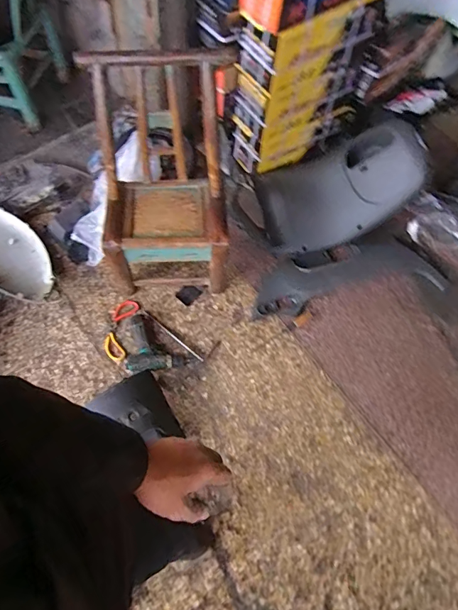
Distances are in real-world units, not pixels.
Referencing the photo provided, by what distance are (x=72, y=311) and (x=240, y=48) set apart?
107.2 centimetres

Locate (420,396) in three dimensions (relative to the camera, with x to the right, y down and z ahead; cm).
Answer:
(62.9, 30.2, 148.2)

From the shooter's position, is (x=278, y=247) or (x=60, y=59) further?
(x=60, y=59)

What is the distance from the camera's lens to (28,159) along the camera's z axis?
1690mm

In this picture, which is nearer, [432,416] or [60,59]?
[432,416]

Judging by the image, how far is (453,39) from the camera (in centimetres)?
201.8

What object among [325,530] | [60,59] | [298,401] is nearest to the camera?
[325,530]

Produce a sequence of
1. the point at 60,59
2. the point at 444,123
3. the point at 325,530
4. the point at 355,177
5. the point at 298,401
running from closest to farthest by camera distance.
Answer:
the point at 325,530 → the point at 298,401 → the point at 355,177 → the point at 60,59 → the point at 444,123

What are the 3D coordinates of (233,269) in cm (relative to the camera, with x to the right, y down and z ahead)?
(1.0, -13.5, 160.5)

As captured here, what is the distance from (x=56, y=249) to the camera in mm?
1576

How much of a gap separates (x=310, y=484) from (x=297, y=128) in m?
1.28

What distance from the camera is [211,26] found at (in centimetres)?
143.9

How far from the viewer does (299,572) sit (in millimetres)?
1246

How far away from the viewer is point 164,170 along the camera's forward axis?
5.730ft

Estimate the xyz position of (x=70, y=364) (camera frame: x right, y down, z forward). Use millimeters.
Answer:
(-553, 205, 1423)

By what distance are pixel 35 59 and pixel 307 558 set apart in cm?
220.2

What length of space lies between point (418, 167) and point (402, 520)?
1.12 meters

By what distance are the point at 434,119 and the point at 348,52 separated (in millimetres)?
945

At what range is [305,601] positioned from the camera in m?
1.22

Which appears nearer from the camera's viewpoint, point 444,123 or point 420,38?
point 420,38

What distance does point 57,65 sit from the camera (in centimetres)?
186.1

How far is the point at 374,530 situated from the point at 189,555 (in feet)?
1.80

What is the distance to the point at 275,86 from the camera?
4.588 feet
